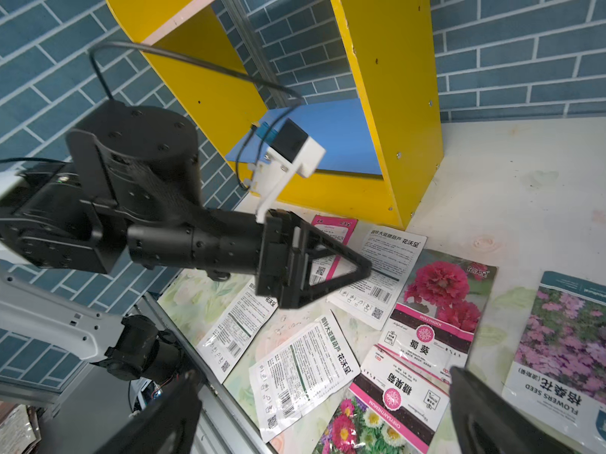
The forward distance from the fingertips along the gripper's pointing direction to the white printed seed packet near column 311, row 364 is 22 centimeters.
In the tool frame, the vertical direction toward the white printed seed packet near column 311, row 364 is down.
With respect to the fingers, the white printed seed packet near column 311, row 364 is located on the left.
